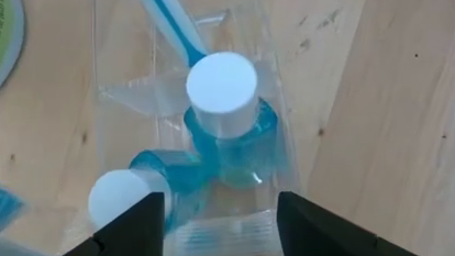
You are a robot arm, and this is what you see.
Operator: I'd like to know the width of the white cap at 221,82. (in centimetres) Format: JSON
Robot: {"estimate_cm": 2.2}
Operator: Tell me the distance from the viewpoint to the white cap at 221,82. (in centimetres) Format: JSON
Robot: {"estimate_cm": 11.2}
